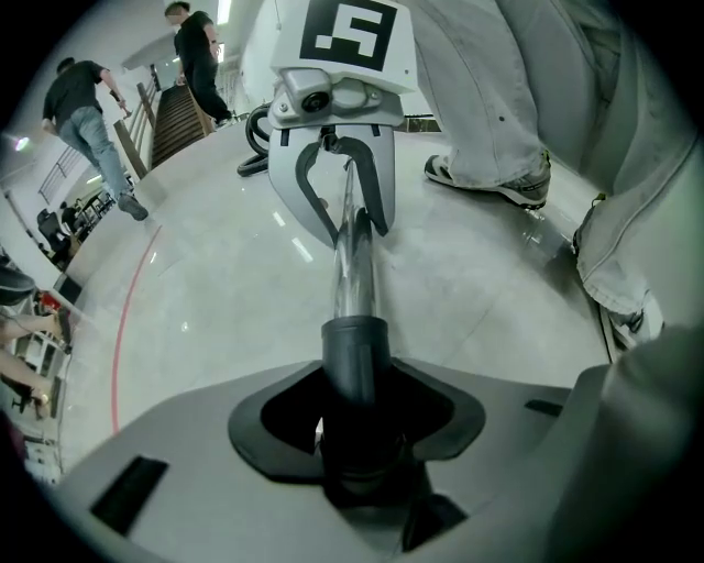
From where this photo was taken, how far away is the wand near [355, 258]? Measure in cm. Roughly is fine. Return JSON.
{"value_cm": 12}
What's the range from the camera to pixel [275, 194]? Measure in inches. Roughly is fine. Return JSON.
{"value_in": 14}
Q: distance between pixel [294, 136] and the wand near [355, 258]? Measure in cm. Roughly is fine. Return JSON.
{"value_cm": 11}
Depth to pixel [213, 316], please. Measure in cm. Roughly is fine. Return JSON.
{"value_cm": 17}
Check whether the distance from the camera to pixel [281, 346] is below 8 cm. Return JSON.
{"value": false}
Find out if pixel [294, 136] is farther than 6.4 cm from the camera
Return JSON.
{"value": true}
